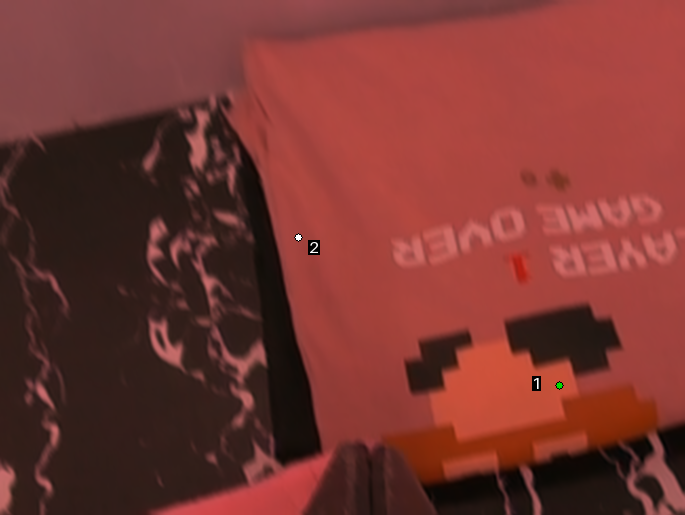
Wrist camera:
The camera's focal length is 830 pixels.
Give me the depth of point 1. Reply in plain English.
The camera sees point 1 at a depth of 30.4 cm.
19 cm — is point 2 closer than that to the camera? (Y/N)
N
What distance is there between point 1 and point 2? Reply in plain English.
As the crow flies, point 1 to point 2 is 12.5 cm.
